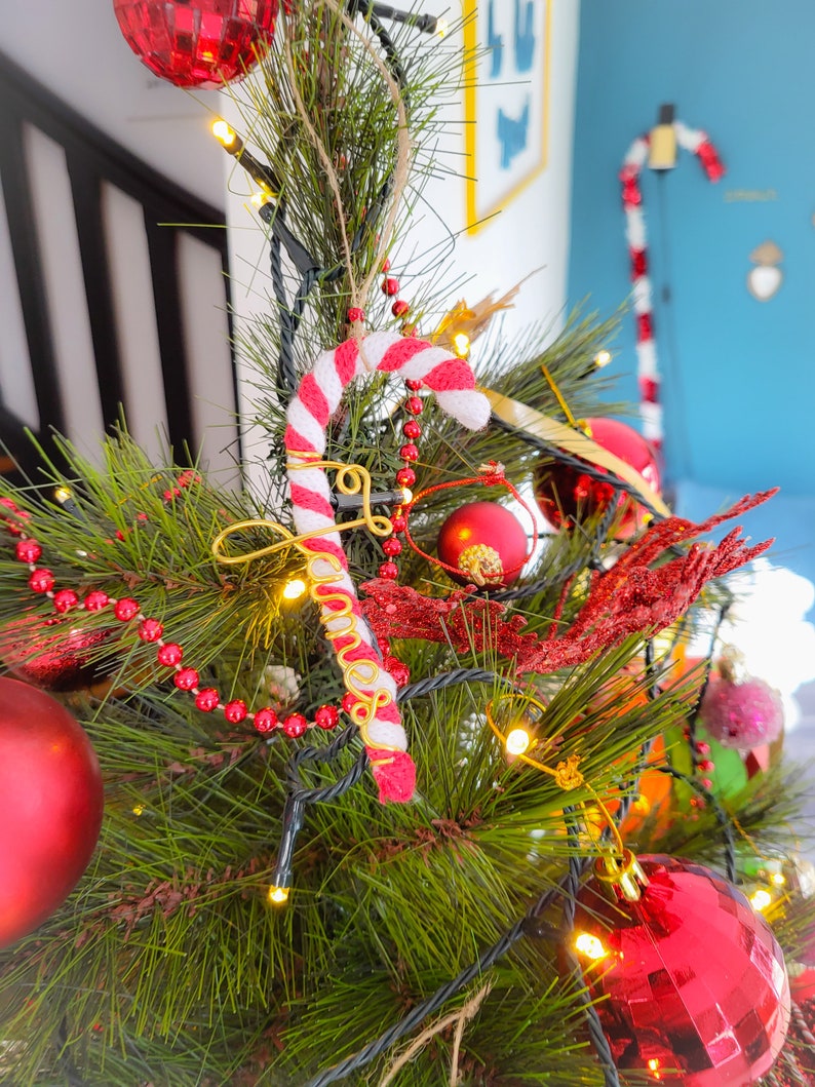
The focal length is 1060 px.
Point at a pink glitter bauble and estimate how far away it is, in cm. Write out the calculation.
Location: (741, 713)
Edge pixels: (702, 701), (782, 725)
Size in pixels = sqrt((782 - 702)**2 + (725 - 701)**2) = 84 px
Real size ~ 4.3 cm
Distance from the camera = focal length * real size / size in pixels = 1060 * 4.3 / 84 = 54.3 cm
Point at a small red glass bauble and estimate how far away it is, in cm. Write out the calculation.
Location: (596, 494)
Edge pixels: (542, 513), (652, 445)
Size in pixels = sqrt((652 - 542)**2 + (513 - 445)**2) = 129 px
Real size ~ 6.6 cm
Distance from the camera = focal length * real size / size in pixels = 1060 * 6.6 / 129 = 54.2 cm
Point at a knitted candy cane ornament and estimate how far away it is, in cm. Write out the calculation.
Location: (331, 547)
Edge pixels: (366, 338), (380, 798)
Size in pixels = sqrt((380 - 366)**2 + (798 - 338)**2) = 460 px
Real size ~ 13.6 cm
Distance from the camera = focal length * real size / size in pixels = 1060 * 13.6 / 460 = 31.3 cm
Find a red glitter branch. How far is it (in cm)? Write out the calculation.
Location: (600, 611)
Edge pixels: (380, 637), (771, 542)
Size in pixels = sqrt((771 - 380)**2 + (637 - 542)**2) = 402 px
Real size ~ 13.4 cm
Distance from the camera = focal length * real size / size in pixels = 1060 * 13.4 / 402 = 35.3 cm
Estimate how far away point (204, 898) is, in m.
0.365
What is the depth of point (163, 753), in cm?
39.3
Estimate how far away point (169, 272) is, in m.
0.583
